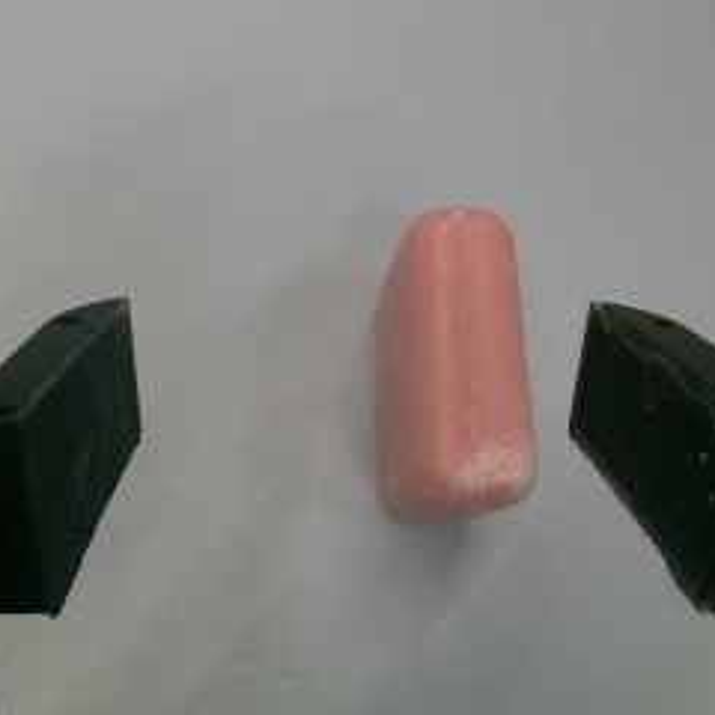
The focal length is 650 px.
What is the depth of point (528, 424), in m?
0.151
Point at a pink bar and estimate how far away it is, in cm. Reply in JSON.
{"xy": [457, 424], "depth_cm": 14.9}
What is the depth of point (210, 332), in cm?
20.9
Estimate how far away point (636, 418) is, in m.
0.090
